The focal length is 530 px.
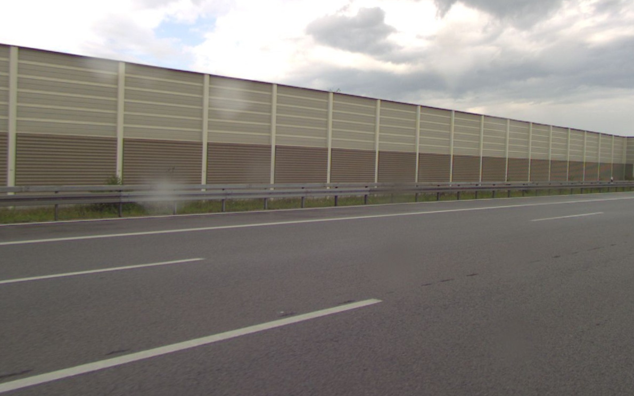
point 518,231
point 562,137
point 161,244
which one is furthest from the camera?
point 562,137

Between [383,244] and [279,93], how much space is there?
56.7 ft

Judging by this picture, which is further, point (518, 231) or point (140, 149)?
point (140, 149)

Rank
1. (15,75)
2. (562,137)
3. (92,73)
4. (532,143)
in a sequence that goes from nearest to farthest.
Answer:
(15,75) → (92,73) → (532,143) → (562,137)

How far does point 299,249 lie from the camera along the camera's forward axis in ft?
32.9

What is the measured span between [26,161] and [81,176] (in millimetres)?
2048

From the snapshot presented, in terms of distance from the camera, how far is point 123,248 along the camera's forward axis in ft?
32.0

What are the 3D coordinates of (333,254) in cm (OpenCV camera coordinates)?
(27, 95, 938)

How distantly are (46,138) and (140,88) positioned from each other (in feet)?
14.2

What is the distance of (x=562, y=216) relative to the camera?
1825 centimetres

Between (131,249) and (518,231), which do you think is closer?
(131,249)

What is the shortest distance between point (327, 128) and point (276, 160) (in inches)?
161

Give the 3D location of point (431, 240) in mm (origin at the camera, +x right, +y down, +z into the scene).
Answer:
(2445, 864, 11578)

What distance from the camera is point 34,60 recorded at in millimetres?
18681

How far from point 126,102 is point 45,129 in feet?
11.0

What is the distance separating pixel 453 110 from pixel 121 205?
25053mm

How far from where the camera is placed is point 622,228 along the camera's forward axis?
14.5 metres

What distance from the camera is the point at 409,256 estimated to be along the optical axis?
30.7ft

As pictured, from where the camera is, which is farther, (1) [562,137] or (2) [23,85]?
(1) [562,137]

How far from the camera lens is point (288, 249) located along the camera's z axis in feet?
32.9

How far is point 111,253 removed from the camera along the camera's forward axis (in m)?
9.23

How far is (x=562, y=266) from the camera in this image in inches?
337

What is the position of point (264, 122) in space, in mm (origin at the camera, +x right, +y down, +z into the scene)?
(-2647, -3633, 26070)
